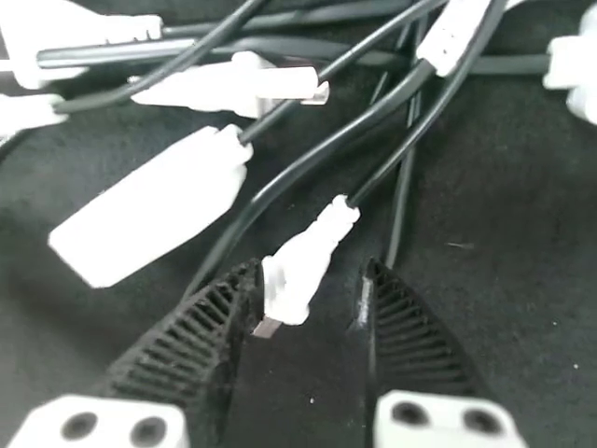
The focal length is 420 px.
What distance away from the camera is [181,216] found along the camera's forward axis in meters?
0.108

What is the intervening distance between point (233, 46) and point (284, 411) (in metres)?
0.139

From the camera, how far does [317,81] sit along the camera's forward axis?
0.099 m

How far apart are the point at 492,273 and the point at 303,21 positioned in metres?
0.097

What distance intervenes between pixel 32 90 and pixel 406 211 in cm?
11.8

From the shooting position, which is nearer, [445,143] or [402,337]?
[402,337]

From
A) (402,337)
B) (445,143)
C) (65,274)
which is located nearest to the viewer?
(402,337)

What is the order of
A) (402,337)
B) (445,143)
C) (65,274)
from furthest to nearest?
(65,274) → (445,143) → (402,337)

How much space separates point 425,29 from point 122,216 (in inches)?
3.50

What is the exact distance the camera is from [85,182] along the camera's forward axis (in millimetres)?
137

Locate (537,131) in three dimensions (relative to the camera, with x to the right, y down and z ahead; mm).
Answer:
(68, -24, 117)

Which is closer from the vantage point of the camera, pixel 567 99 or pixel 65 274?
pixel 567 99

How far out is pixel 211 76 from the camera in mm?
103

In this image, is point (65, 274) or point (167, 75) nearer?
point (167, 75)

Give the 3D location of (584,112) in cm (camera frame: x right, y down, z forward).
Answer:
(7.0, -2.5, 10.2)

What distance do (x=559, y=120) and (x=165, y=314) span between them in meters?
0.141

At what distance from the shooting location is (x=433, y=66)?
0.097 m

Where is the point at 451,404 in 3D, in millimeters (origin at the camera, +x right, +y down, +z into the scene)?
(28, 33, 76)

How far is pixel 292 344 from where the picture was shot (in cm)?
15.8

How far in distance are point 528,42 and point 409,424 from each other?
0.315 feet

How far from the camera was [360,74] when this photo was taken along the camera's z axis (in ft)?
0.378

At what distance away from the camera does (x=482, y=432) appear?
71 millimetres

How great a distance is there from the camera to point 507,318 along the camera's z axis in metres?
0.144
